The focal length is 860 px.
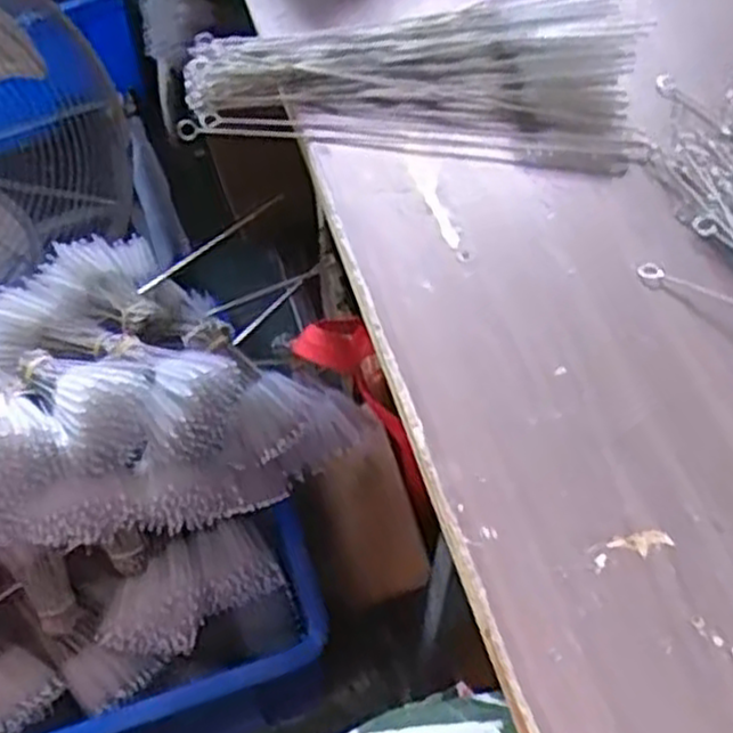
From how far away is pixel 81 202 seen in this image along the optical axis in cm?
108.1

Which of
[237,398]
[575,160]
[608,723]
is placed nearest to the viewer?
[608,723]

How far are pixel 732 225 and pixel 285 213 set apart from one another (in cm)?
83.9

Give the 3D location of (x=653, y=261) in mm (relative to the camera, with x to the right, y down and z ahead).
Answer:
(137, -50, 409)

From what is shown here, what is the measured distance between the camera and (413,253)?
413 mm

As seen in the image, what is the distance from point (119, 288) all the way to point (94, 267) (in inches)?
1.21

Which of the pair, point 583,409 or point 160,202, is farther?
point 160,202

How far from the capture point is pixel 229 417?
28.26 inches

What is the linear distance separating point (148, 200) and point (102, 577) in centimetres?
50.7

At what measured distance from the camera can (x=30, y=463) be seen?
68.1 centimetres

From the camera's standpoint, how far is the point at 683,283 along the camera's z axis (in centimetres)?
40.0

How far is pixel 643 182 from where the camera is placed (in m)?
0.438

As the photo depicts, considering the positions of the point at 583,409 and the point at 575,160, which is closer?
the point at 583,409

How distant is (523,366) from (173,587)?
470 millimetres

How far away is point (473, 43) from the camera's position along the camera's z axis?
18.22 inches

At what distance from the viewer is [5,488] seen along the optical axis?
68.5cm

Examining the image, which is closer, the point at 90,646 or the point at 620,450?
the point at 620,450

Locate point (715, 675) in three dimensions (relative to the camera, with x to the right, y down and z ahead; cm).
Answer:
(12.6, 11.2, 31.1)

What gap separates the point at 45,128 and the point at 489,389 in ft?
2.766

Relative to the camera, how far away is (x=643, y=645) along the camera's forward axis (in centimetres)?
31.7

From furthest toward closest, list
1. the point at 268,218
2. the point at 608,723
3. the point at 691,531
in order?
the point at 268,218, the point at 691,531, the point at 608,723

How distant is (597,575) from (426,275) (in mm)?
157

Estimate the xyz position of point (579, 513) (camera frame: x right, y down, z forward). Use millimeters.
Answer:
(85, 59, 345)
